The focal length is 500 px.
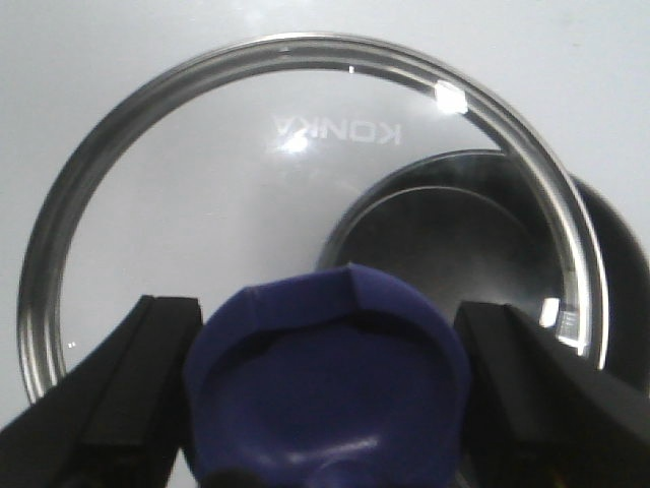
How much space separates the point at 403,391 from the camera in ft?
0.305

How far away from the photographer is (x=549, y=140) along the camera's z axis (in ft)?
1.062

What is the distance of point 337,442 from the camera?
0.092m

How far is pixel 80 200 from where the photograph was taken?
16.3 centimetres

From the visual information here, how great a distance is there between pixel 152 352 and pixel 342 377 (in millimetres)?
34

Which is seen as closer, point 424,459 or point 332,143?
point 424,459

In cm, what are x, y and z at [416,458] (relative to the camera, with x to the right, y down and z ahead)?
(1.6, 4.3, 9.0)

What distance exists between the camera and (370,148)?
0.321 m

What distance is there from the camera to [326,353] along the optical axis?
0.091 meters

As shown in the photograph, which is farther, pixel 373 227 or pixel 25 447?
pixel 373 227

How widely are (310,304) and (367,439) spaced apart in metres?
0.028

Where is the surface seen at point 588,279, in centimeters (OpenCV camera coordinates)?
(10.8, 2.4, 20.7)

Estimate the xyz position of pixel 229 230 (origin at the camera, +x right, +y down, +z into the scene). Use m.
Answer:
(-0.062, 0.006, 0.320)

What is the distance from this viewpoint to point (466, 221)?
315 millimetres

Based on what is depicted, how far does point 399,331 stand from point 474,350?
0.017 metres

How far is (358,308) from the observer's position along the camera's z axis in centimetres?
8.6

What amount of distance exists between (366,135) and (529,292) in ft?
0.460

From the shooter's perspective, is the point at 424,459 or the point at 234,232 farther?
the point at 234,232

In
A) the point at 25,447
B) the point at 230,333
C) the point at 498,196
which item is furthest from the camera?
the point at 498,196

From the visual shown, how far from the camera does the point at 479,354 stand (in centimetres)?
9.4

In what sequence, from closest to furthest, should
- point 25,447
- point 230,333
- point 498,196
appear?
point 25,447, point 230,333, point 498,196

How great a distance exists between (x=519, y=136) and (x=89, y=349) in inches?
11.08
